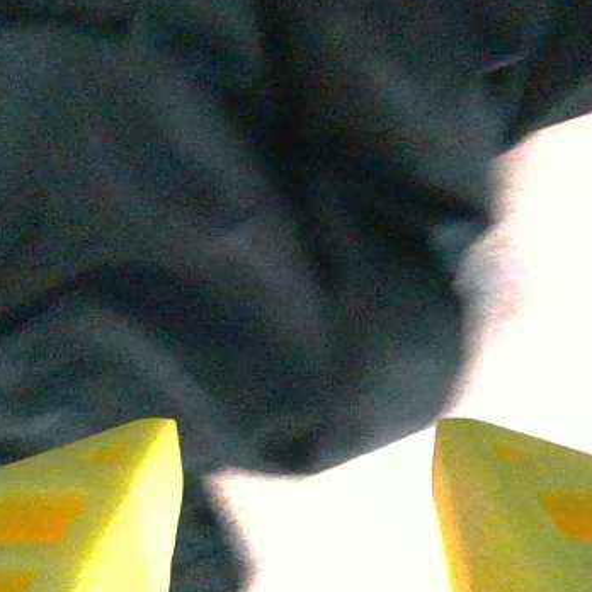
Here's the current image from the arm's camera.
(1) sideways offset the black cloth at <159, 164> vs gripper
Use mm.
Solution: left by 58
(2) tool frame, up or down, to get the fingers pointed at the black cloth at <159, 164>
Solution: down
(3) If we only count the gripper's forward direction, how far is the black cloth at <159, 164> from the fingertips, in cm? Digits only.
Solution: 18.3
